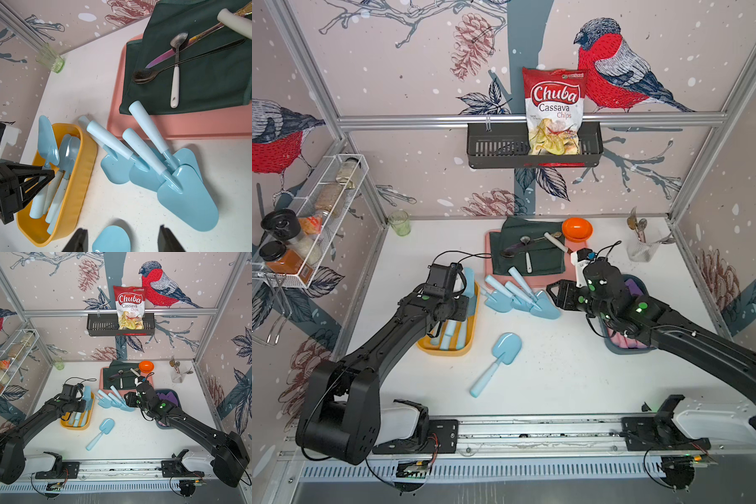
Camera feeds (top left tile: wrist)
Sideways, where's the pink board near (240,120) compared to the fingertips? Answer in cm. right: 18.2cm
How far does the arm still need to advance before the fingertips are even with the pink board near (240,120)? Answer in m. 0.178m
